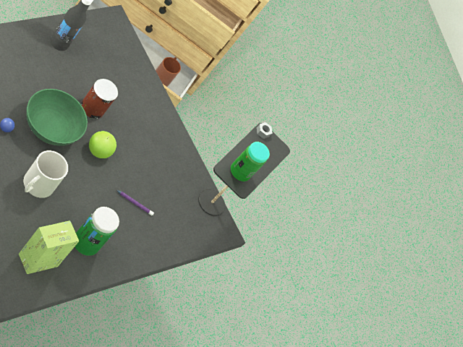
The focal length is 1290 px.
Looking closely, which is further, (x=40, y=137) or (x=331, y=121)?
(x=331, y=121)

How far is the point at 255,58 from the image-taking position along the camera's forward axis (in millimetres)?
5103

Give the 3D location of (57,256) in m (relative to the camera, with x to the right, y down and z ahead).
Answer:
(-0.457, 0.218, 3.397)

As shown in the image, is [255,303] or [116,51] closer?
[116,51]

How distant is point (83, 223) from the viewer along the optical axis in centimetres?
349.7

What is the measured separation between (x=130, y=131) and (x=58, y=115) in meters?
0.230

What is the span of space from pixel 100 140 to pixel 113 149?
0.153 feet

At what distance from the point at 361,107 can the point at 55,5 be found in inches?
52.08

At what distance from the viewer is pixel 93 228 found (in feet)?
11.269

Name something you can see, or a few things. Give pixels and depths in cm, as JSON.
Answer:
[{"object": "jar", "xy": [96, 230], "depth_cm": 343.4}, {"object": "nut", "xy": [265, 128], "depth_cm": 371.1}]

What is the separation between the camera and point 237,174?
355.5 cm

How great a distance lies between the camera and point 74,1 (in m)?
4.805

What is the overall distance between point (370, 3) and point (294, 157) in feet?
3.308

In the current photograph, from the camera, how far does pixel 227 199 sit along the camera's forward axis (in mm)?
4677

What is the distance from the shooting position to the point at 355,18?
5.504 meters

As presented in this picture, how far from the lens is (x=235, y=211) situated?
4.666m

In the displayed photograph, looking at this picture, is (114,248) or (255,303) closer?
(114,248)

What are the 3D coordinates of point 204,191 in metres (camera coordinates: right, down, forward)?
(-0.081, 0.055, 3.835)
